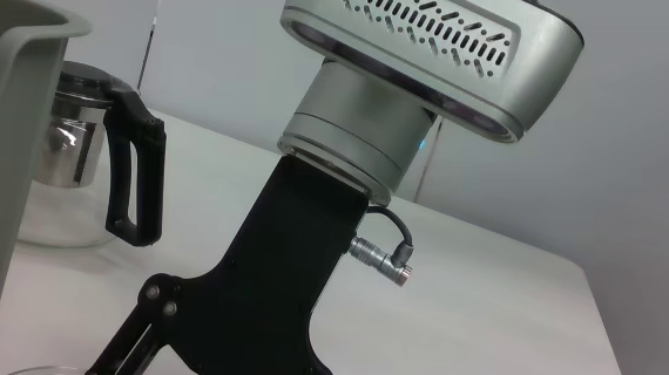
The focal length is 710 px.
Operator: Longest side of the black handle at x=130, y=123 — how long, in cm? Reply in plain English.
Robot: around 10.9 cm
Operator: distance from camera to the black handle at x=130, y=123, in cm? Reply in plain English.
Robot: Roughly 48.7 cm from the viewpoint.
